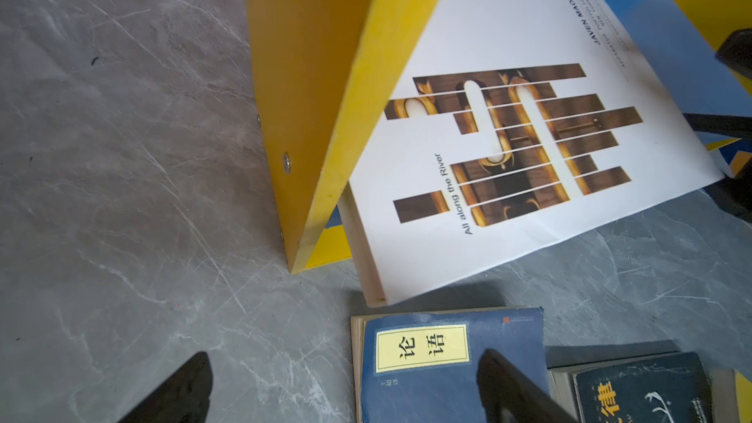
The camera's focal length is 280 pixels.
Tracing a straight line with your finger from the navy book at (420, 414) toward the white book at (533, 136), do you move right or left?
right

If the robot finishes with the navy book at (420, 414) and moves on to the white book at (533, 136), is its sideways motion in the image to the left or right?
right

